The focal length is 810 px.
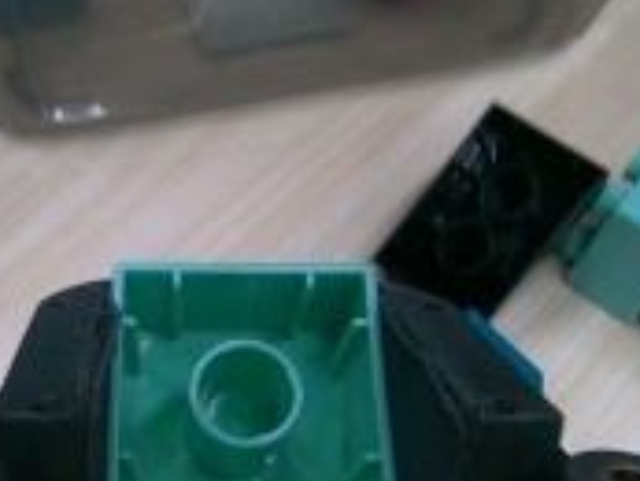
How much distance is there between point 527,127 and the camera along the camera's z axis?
203 mm

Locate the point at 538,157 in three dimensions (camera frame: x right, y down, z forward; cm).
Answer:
(5.0, -1.9, 20.5)

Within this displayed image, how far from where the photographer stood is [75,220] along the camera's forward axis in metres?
0.215

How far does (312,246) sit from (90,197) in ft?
0.207

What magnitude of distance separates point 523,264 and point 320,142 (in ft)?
0.230

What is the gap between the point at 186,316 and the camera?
10.5cm

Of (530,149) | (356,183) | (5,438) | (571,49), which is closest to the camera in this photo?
(5,438)

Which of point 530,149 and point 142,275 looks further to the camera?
point 530,149

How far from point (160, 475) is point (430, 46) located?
183 mm

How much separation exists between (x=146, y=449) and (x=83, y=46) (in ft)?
0.454

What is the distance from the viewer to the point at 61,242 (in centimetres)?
21.0

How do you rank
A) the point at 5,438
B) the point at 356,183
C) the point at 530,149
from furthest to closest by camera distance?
the point at 356,183, the point at 530,149, the point at 5,438

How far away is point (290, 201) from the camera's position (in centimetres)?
22.7

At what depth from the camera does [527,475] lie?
0.252 feet

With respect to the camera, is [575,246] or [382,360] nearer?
[382,360]

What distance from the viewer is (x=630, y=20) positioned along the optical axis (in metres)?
0.287

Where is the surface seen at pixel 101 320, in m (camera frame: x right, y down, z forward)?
(-0.025, 0.009, 0.091)

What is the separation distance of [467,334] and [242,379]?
0.027m

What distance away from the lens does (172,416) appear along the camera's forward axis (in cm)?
9.8

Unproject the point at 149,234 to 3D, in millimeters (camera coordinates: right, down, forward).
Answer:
(-46, -2, 215)

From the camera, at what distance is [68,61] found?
0.673 feet

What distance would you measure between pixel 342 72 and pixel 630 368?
11.2cm

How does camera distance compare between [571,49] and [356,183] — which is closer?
[356,183]
